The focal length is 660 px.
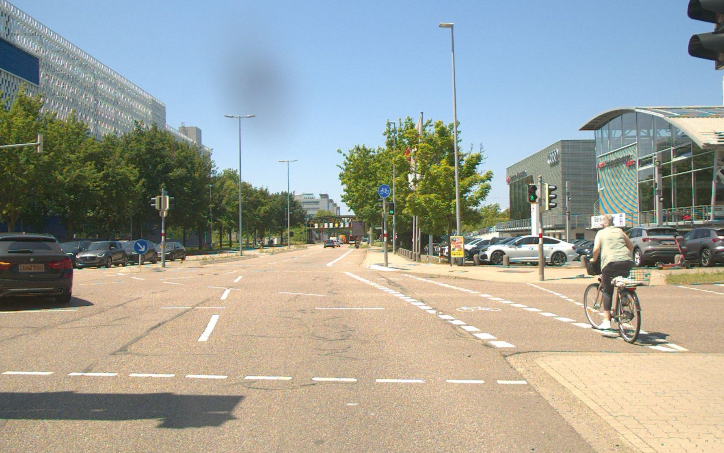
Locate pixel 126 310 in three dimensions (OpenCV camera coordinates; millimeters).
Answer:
(-4595, 1555, 12910)

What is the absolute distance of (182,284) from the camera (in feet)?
66.3

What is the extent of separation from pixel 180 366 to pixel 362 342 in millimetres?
2635

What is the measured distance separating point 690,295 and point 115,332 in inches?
491

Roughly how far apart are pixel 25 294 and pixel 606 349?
34.5 ft

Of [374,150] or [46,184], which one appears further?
[374,150]

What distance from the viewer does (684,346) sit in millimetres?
8734

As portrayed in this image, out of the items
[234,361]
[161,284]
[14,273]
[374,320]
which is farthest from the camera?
[161,284]

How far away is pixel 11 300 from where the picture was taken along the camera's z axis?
1358 cm

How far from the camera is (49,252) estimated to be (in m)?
13.0

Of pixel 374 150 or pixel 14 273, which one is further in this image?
pixel 374 150

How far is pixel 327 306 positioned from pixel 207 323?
3.07 m

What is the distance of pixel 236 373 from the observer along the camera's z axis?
7.16m

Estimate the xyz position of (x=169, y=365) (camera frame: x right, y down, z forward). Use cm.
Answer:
(-218, 149, 748)

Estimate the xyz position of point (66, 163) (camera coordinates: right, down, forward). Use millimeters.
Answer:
(-24937, -5040, 55966)

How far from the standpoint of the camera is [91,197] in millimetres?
61666

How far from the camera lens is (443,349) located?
27.9ft

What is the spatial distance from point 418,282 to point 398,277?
299 cm

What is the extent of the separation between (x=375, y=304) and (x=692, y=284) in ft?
32.8

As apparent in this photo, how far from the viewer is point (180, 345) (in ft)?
29.0

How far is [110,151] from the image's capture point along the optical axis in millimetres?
67925

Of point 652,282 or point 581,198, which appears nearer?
point 652,282

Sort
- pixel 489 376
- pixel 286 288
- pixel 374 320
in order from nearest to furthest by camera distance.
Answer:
pixel 489 376, pixel 374 320, pixel 286 288
